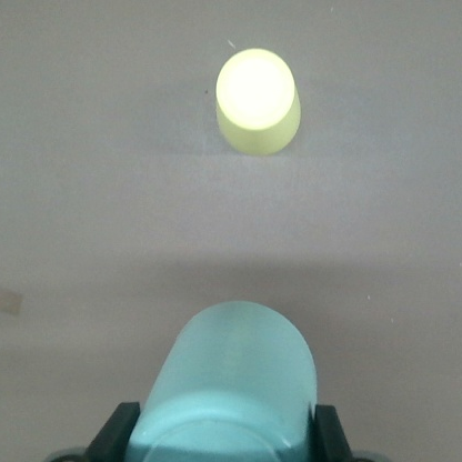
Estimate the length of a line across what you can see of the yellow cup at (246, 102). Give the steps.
Real size ~ 6.0 cm
Edge pixels: (215, 106), (298, 97)
Apparent size = sqrt((298 - 215)**2 + (106 - 97)**2) = 83 px
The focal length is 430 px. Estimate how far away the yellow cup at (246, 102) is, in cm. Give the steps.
Distance = focal length * real size / apparent size = 430 * 6.0 / 83 = 31.1 cm
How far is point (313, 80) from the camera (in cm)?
37.9
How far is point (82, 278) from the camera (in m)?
0.412
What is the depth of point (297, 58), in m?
0.377
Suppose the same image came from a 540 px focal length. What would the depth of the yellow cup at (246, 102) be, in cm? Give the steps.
Distance = focal length * real size / apparent size = 540 * 6.0 / 83 = 39.0 cm
